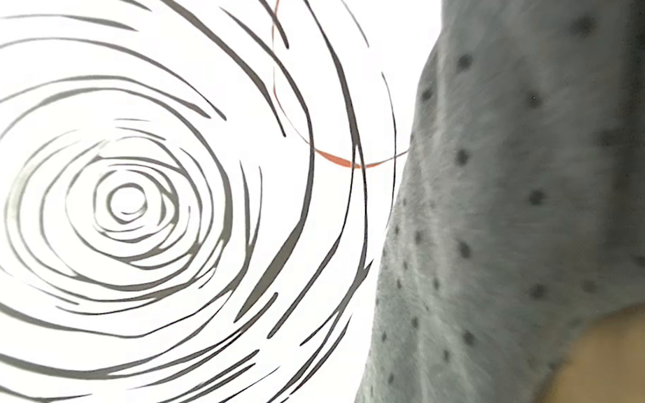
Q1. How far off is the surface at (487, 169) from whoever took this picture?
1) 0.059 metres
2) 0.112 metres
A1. 2

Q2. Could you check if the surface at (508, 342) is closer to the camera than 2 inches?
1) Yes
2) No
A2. 2

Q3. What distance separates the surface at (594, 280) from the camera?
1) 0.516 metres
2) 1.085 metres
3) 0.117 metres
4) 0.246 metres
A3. 3

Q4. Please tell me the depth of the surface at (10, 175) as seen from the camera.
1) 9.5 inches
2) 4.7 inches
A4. 1

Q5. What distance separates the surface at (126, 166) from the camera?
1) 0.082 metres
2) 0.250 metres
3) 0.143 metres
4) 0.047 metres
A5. 2

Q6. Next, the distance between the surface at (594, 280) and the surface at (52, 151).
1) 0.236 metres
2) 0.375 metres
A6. 1

